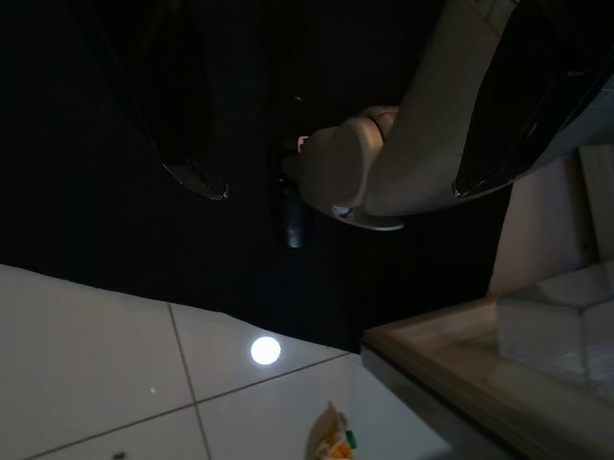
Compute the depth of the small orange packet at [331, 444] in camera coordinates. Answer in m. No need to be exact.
0.65

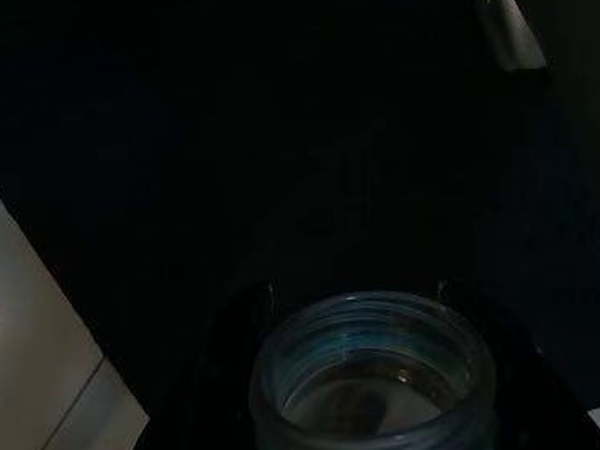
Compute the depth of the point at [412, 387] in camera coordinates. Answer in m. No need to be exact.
0.08

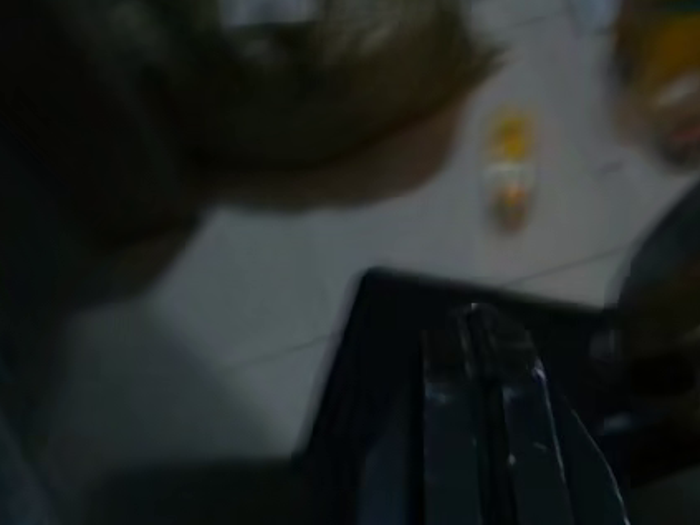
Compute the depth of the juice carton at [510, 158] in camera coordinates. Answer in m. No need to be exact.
1.14

